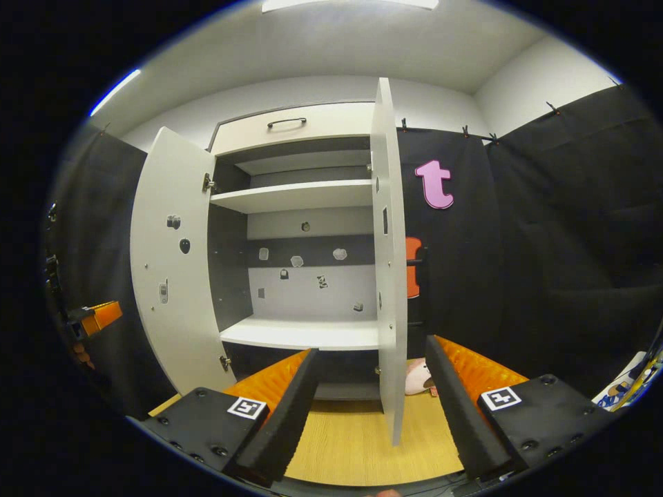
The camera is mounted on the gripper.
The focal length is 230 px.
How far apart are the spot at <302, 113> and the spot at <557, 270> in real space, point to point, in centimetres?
121.4 cm.
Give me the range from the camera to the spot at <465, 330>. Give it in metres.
0.857 m.
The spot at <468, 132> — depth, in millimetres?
952 mm.
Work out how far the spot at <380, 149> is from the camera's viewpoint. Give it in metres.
0.314 m.
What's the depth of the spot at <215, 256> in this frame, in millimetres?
620 mm.
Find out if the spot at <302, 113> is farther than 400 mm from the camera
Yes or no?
Yes.
